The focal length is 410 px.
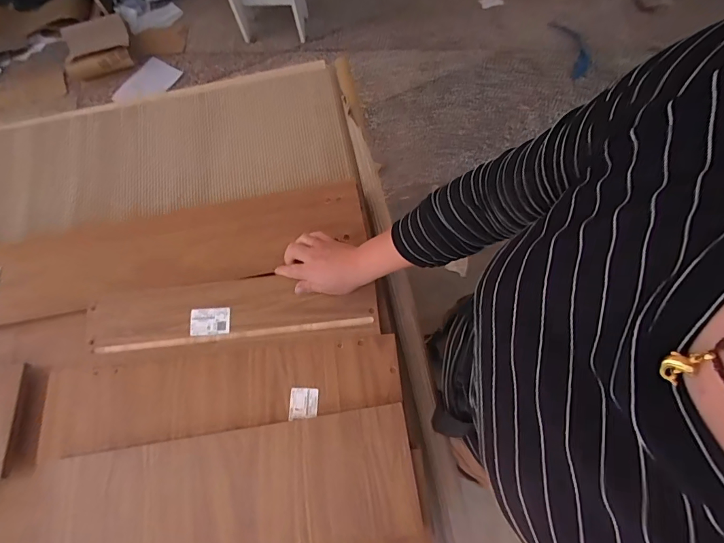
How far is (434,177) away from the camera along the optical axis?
162.2cm

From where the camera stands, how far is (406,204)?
1.598 m

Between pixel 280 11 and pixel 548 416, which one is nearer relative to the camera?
pixel 548 416

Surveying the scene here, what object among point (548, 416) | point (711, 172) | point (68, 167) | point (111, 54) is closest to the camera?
point (711, 172)

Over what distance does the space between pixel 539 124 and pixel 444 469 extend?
1.551m

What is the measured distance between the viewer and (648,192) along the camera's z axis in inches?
8.90

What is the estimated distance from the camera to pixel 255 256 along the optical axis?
2.207ft

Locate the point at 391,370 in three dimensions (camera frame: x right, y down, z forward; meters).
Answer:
(0.044, 0.144, 0.598)

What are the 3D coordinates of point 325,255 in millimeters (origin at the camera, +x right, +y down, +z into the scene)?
(-53, -23, 598)

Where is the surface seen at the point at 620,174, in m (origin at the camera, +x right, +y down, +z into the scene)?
(0.154, -0.058, 0.239)

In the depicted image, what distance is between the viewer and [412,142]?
5.440 feet

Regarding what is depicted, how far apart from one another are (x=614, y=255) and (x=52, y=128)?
1011 millimetres

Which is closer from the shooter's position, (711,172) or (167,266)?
(711,172)

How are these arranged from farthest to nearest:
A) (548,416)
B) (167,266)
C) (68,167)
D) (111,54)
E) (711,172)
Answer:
(111,54)
(68,167)
(167,266)
(548,416)
(711,172)

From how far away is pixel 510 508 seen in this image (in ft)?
0.897

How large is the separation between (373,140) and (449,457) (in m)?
1.332

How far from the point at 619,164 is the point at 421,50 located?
181.3cm

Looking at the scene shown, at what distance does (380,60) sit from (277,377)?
5.348 ft

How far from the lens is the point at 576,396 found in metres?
0.246

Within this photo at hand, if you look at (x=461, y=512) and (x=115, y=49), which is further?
(x=115, y=49)

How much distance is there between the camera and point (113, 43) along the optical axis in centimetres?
178.7

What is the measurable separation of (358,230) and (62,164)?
2.012 feet

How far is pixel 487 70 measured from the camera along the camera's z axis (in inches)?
68.95
